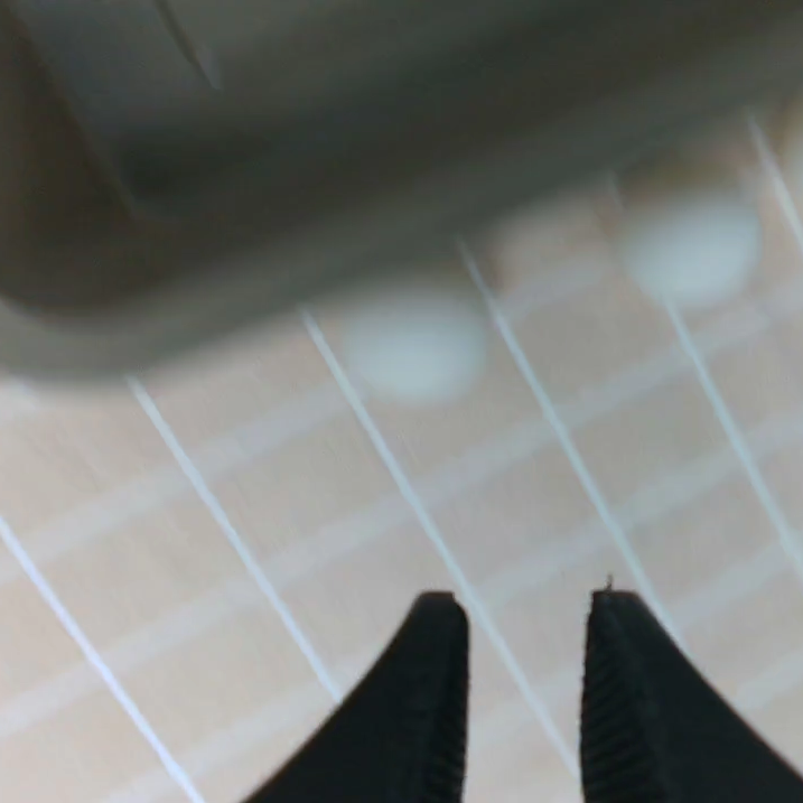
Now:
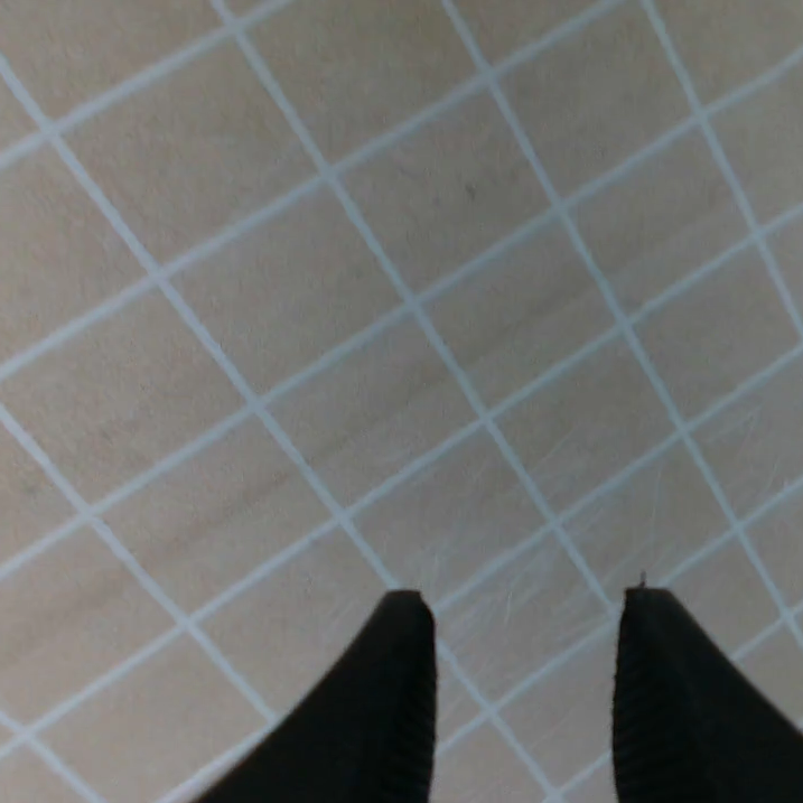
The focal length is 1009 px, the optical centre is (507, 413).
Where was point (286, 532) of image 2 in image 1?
out of view
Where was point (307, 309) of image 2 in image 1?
hidden
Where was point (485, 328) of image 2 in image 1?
hidden
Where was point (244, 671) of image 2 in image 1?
out of view
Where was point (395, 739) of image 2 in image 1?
on the gripper
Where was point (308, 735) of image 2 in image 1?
on the gripper
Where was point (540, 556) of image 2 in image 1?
out of view
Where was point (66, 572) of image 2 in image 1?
out of view
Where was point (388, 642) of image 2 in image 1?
on the gripper
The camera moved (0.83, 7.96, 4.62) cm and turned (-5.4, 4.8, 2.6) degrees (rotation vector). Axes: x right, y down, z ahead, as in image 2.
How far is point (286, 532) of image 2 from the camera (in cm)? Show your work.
Match in image 1: out of view, so can't triangulate
Depth by eye: about 26.5 cm
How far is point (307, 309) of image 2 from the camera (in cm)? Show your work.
Match in image 1: hidden, so can't triangulate
Depth by eye: about 25.4 cm
